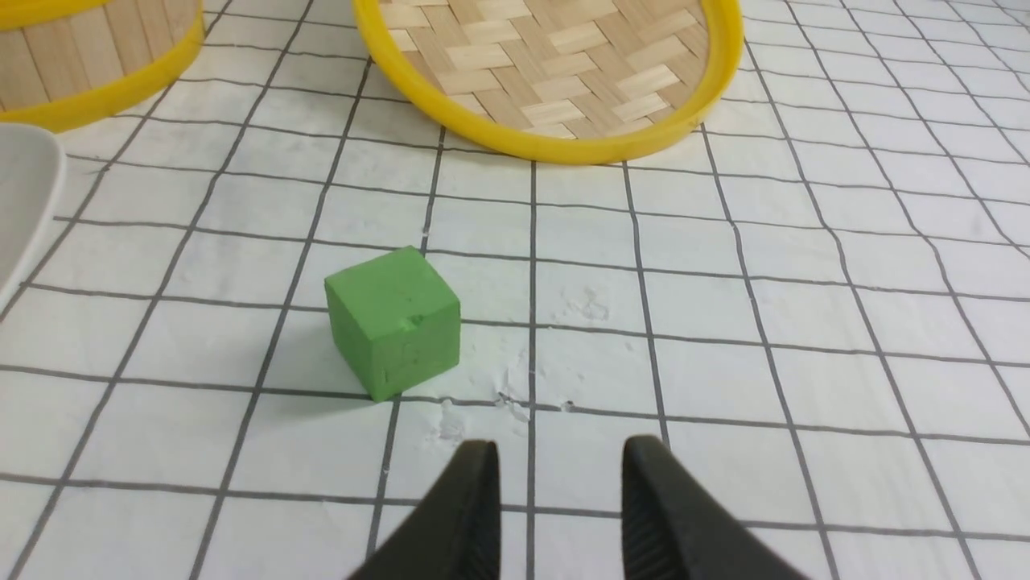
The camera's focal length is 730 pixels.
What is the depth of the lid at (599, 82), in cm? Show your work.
True span ≈ 18.4 cm
Endpoints: (391, 82), (729, 82)
Span in the image = 729 - 391 = 338 px
Depth = focal length · true span / span in the image = 730 · 18.4 / 338 = 39.7 cm
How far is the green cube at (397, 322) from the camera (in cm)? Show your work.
True span ≈ 4.7 cm
Endpoints: (366, 261), (426, 379)
Span in the image = √((426 - 366)² + (379 - 261)²) = 132 px
Depth = focal length · true span / span in the image = 730 · 4.7 / 132 = 26.0 cm
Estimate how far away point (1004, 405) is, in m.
0.28
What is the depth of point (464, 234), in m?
0.32
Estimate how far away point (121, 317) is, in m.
0.27
